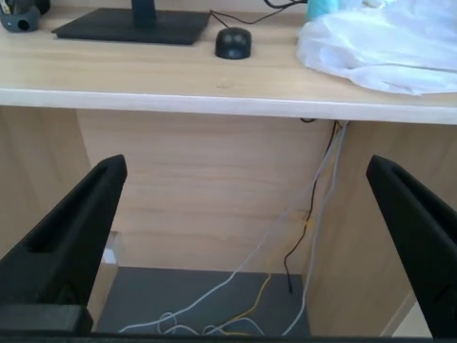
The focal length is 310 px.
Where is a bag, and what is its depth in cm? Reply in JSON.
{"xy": [415, 47], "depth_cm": 32.4}
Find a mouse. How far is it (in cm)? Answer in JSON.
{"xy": [233, 38], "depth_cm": 42.1}
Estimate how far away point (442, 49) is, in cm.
31.2
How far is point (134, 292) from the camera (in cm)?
118.3
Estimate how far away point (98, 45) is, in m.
0.47
